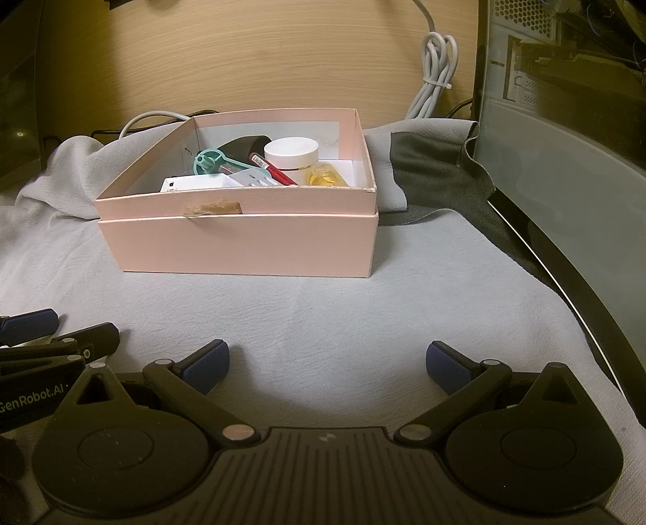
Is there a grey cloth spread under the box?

Yes, a grey cloth lies under the box.

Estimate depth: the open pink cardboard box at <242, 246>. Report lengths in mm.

185

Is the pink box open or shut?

Open

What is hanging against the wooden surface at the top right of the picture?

A bundled cable

